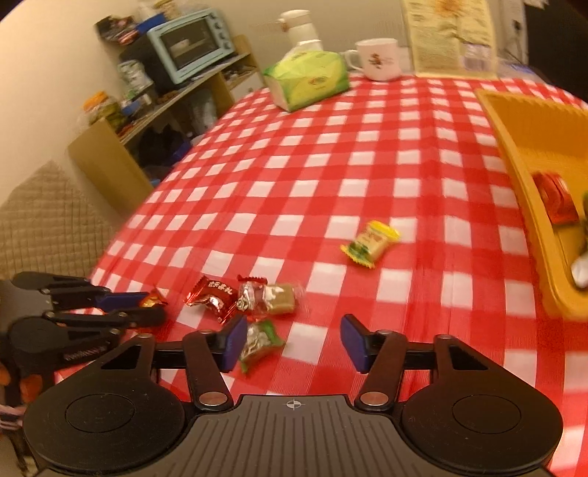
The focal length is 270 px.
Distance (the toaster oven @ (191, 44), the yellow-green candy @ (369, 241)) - 50.1 inches
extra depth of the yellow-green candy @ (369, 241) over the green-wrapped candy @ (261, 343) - 1.1 inches
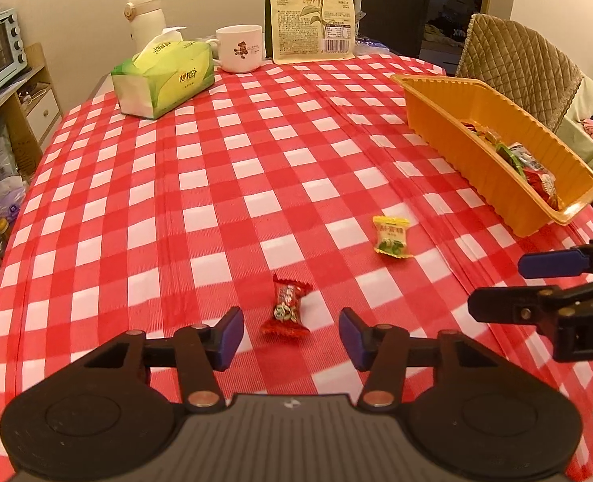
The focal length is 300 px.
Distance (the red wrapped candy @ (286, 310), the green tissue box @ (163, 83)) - 14.0 inches
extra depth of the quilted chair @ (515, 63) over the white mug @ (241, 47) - 7.3 inches
